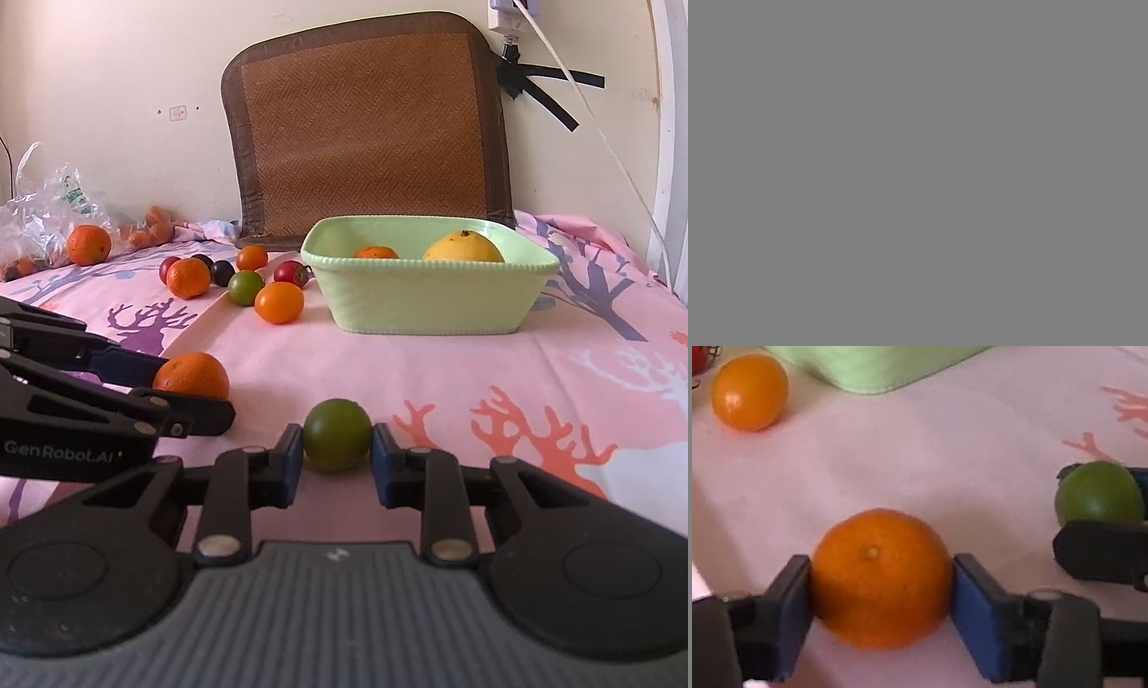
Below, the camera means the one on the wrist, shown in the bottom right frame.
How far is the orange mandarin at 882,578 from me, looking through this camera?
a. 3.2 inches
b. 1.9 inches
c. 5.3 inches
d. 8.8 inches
c
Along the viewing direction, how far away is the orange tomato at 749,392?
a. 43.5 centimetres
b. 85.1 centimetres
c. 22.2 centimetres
c
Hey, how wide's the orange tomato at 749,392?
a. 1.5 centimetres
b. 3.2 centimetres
b
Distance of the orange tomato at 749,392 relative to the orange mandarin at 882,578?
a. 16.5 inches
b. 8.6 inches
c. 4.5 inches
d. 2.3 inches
c
